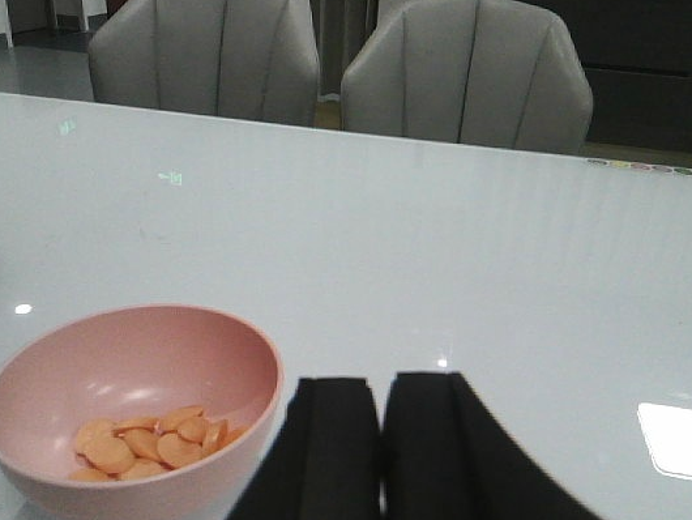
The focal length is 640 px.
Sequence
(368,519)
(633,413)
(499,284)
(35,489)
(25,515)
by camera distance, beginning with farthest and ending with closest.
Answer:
1. (499,284)
2. (633,413)
3. (25,515)
4. (35,489)
5. (368,519)

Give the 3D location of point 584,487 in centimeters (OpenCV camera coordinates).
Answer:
(12.7, 12.1, 34.4)

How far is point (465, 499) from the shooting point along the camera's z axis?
87mm

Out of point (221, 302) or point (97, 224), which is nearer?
point (221, 302)

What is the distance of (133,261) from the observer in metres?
0.54

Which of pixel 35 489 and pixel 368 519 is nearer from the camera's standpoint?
pixel 368 519

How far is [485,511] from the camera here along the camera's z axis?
81 mm

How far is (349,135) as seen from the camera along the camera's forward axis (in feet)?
2.94

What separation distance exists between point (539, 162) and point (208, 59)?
32.01 inches

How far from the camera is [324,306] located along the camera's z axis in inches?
19.42

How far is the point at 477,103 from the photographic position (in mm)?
1259

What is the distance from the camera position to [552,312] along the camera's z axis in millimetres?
501

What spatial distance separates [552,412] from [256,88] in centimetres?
109.0

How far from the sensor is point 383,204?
68.0 centimetres

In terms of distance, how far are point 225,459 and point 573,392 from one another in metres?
0.24

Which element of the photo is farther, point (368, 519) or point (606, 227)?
point (606, 227)

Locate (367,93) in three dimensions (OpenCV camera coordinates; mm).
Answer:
(41, -315, 1210)

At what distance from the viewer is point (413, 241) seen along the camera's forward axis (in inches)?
23.72

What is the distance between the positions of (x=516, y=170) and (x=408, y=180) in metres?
0.15

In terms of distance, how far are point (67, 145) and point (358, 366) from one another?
0.54 metres

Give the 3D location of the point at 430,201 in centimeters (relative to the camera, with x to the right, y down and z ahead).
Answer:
(9.2, -6.3, 69.5)

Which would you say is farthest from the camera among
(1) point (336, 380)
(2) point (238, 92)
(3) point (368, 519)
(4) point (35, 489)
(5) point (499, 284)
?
(2) point (238, 92)

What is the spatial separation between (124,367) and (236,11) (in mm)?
1120
